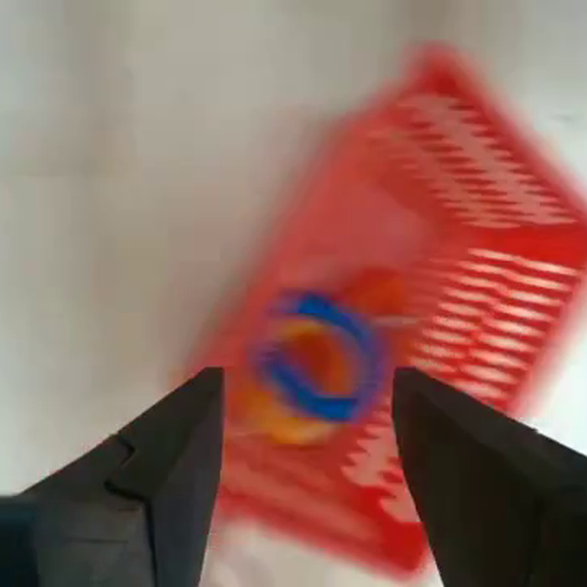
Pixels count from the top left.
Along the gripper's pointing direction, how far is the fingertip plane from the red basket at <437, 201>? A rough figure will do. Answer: It's 13 cm.
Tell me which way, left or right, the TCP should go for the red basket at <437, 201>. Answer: Right, no doubt.
